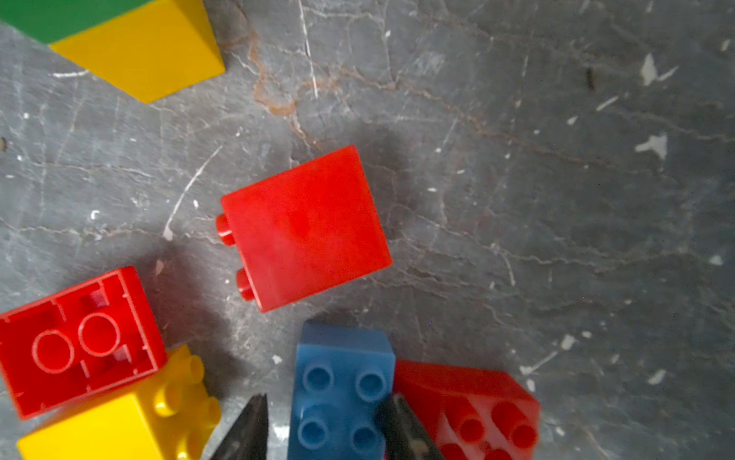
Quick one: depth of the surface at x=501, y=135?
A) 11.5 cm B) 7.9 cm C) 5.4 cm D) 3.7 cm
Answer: A)
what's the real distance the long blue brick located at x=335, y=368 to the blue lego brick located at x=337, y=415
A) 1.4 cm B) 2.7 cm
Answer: A)
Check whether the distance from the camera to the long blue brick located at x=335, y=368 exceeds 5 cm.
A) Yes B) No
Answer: A)
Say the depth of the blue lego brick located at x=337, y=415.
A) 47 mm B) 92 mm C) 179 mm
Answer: B)
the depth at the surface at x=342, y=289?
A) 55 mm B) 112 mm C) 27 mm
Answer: B)
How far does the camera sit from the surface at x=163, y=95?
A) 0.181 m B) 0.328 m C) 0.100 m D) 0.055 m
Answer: C)
